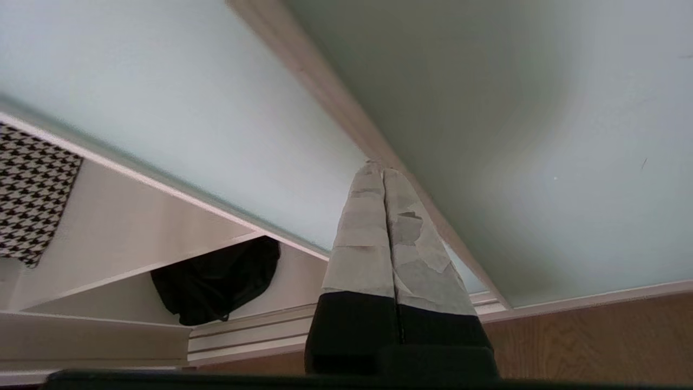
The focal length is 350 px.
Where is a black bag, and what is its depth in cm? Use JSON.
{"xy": [210, 283], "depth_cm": 94.4}
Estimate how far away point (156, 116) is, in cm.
17.9
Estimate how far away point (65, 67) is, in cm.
15.0
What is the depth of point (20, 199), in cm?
66.4
